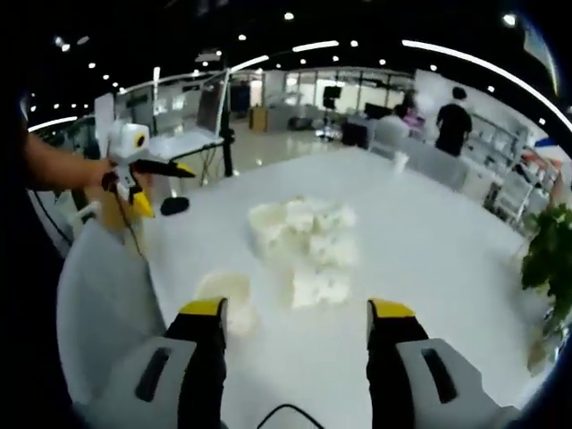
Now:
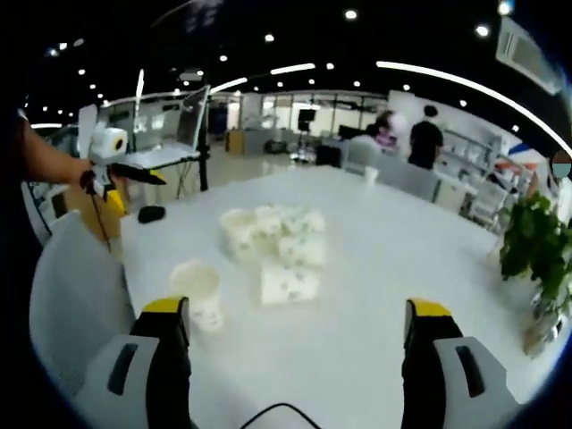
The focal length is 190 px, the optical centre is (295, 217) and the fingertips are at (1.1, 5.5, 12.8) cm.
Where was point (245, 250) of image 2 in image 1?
[274, 247]
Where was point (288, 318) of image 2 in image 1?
[317, 322]
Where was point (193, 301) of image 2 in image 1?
[231, 303]
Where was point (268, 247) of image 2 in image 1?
[298, 243]
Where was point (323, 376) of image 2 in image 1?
[347, 381]
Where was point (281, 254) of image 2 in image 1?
[311, 252]
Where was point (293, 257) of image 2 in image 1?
[324, 258]
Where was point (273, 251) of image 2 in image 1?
[302, 248]
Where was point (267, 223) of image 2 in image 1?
[298, 220]
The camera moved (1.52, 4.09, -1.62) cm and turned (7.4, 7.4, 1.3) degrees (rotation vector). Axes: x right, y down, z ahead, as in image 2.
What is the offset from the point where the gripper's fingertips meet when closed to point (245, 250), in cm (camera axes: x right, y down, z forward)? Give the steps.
In image 1: (274, 247)
Lens distortion: small
With the camera's turn undone = (274, 247) rotated by (-7.4, -7.4, -1.3) degrees = (249, 275)
Parallax in y = 275 - 250 = 25 px
Pixels from centre = 275 - 217 = 58 px
Depth = (focal length · move down - pixels from centre · move ahead) / parallax = (190 · 4.09 - 58 · (-1.62)) / 25 = (777.1 - (-93.96)) / 25 = 871.06 / 25 = 34.8 cm
Right of the camera ≈ -9.6 cm
Down from the camera ≈ 6.3 cm
From the fingertips = (right, down, depth) - fingertips = (-9.6, 6.3, 34.8) - (1.1, 5.5, 12.8) = (-10.7, 0.8, 22.0) cm
Is that point where the fingertips would close? no
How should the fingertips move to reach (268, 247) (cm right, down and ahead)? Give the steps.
In image 1: (298, 243)
Lens distortion: small
With the camera's turn undone = (298, 243) rotated by (-7.4, -7.4, -1.3) degrees = (274, 269)
Parallax in y = 269 - 247 = 22 px
Pixels from centre = 269 - 217 = 52 px
Depth = (focal length · move down - pixels from centre · move ahead) / parallax = (190 · 4.09 - 52 · (-1.62)) / 22 = (777.1 - (-84.24)) / 22 = 861.34 / 22 = 39.2 cm
Right of the camera = (x - centre x) · depth / focal length = (268 - 295) · 39.2 / 190 = -5.6 cm
Down from the camera = (y - centre y) · depth / focal length = (247 - 217) · 39.2 / 190 = 6.2 cm
From the fingertips = (right, down, depth) - fingertips = (-5.6, 6.2, 39.2) - (1.1, 5.5, 12.8) = (-6.7, 0.7, 26.4) cm
Is that point where the fingertips would close? no
